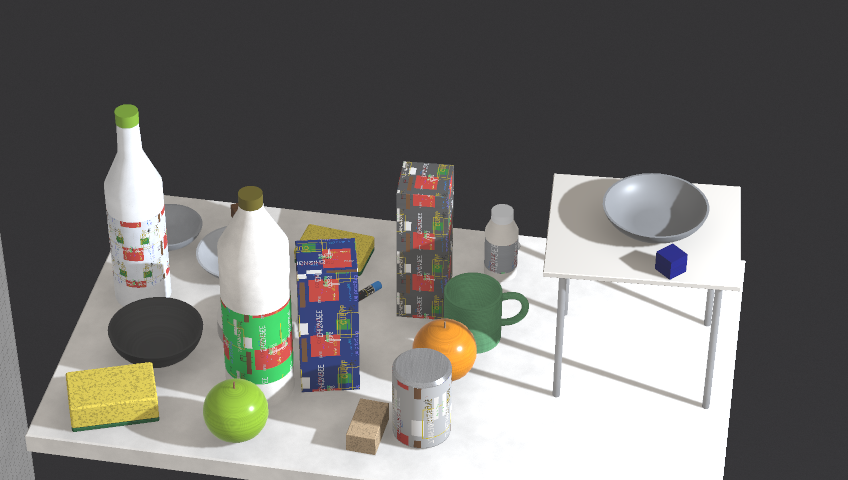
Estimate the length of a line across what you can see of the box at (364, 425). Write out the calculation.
Real size ~ 4.4 cm
Edge pixels: (351, 420), (383, 432)
Size in pixels = sqrt((383 - 351)**2 + (432 - 420)**2) = 34 px
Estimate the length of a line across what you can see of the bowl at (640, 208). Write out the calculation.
Real size ~ 13.0 cm
Edge pixels: (604, 208), (708, 208)
Size in pixels = 708 - 604 = 104 px
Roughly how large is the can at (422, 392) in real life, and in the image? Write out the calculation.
Real size ~ 12.6 cm
Edge pixels: (422, 348), (422, 448)
Size in pixels = 448 - 348 = 100 px
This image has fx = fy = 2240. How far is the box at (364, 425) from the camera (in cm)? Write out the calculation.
Distance = focal length * real size / size in pixels = 2240 * 4.4 / 34 = 289.9 cm
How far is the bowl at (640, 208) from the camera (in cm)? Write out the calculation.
Distance = focal length * real size / size in pixels = 2240 * 13.0 / 104 = 280.0 cm
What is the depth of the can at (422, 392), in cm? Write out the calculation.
Distance = focal length * real size / size in pixels = 2240 * 12.6 / 100 = 282.2 cm
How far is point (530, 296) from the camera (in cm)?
304.8
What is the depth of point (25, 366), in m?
3.958
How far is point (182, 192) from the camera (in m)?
4.359
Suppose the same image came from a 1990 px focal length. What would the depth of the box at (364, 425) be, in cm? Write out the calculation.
Distance = focal length * real size / size in pixels = 1990 * 4.4 / 34 = 257.5 cm
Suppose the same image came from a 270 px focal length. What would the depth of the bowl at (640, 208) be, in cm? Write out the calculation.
Distance = focal length * real size / size in pixels = 270 * 13.0 / 104 = 33.8 cm
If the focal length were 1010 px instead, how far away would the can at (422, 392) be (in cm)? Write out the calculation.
Distance = focal length * real size / size in pixels = 1010 * 12.6 / 100 = 127.3 cm
